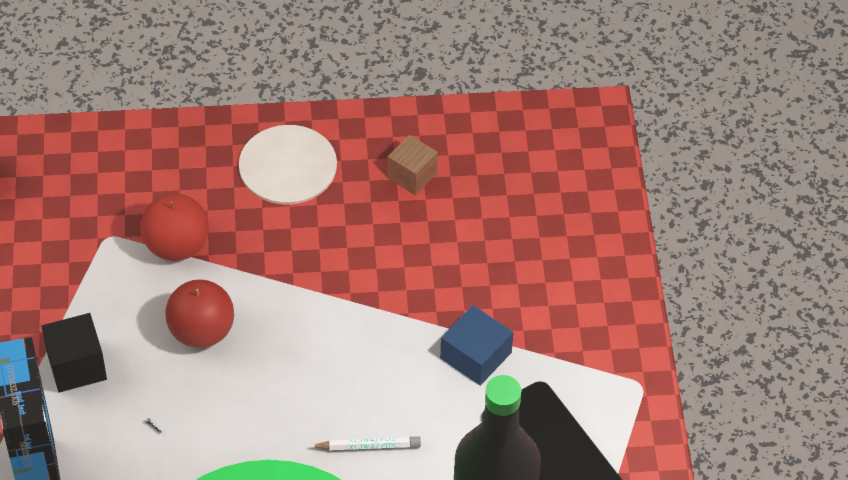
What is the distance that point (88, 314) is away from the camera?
7.557 ft

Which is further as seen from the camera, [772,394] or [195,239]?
[772,394]

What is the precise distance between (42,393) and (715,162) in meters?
1.750

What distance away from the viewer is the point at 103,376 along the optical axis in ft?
7.581

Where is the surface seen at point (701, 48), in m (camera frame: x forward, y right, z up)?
(3.813, 0.453, 0.313)

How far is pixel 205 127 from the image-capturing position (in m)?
2.508

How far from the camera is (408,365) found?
2.333m

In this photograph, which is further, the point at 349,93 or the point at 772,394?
the point at 349,93

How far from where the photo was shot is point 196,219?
2.367 meters

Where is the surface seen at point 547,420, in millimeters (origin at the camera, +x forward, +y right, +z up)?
(2288, 121, -177)

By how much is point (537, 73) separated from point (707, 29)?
0.981 feet

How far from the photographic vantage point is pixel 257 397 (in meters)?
2.308

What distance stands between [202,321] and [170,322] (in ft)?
0.117

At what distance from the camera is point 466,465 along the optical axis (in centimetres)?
203.5

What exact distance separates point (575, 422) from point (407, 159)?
346mm

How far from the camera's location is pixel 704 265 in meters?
3.557

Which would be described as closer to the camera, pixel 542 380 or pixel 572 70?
pixel 542 380

